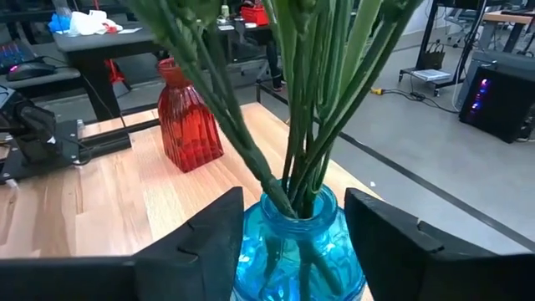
**Question:** Need to align with the green stems: what's my horizontal and vertical correction?
[1] right: 0.000 m, up: 0.039 m
[2] right: 0.000 m, down: 0.039 m
**Answer:** 1

**Question:** In the gripper's camera frame: up or down to point at the blue vase near (301, 243)?
[1] up
[2] down
**Answer:** 2

**Question:** How far does the hand have to reach forward to get level with the red vase near (188, 125)?
[1] 0.046 m
[2] 0.177 m
[3] 0.091 m
[4] 0.345 m
**Answer:** 2

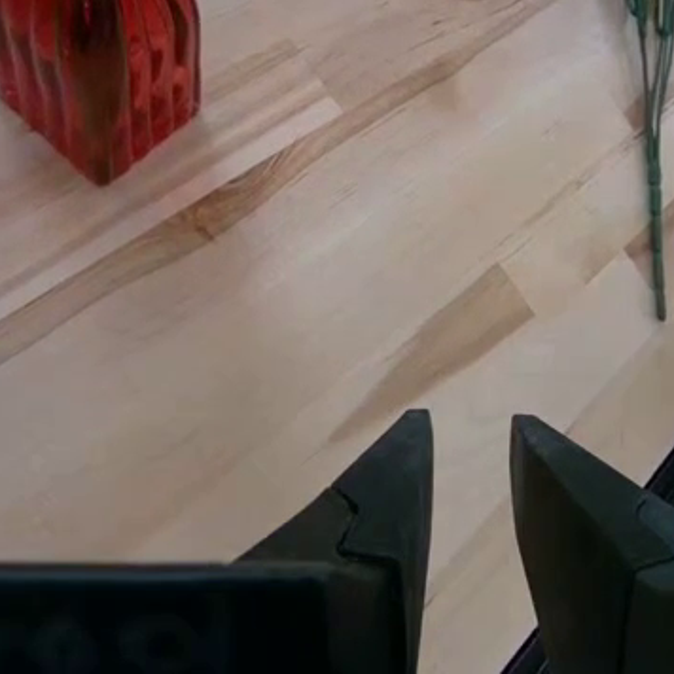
**Question:** Need to align with the red vase: what's my horizontal and vertical correction?
[1] right: 0.109 m, up: 0.068 m
[2] left: 0.109 m, down: 0.068 m
[3] right: 0.109 m, down: 0.068 m
[4] left: 0.109 m, up: 0.068 m
**Answer:** 4

**Question:** How far does the hand have to reach forward to get level with the red vase?
[1] 0.189 m
[2] 0.099 m
**Answer:** 2

